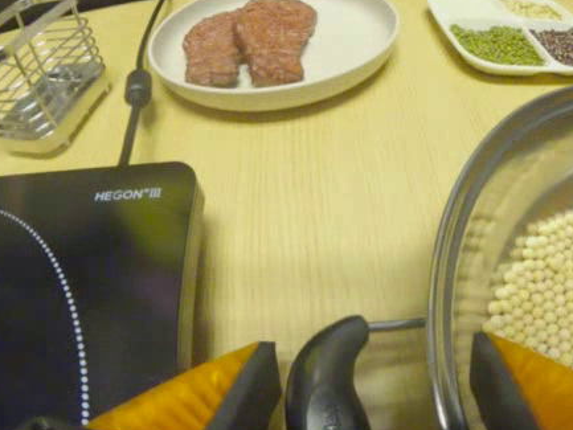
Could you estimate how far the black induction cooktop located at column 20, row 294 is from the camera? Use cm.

The depth is 16.1 centimeters.

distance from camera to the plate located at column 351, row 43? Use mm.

Its depth is about 329 millimeters.

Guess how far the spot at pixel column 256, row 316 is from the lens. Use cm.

Close to 20.5 centimeters.

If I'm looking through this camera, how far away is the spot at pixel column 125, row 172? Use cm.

It's about 20.1 centimeters away.

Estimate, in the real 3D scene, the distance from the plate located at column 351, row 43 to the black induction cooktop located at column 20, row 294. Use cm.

My estimate is 31.9 centimeters.

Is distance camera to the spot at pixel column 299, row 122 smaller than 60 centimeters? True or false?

true

